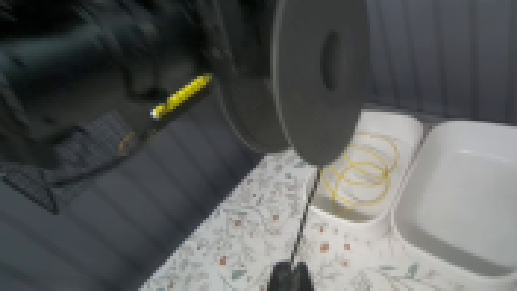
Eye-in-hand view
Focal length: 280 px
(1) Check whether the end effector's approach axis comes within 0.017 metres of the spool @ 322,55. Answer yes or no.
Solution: no
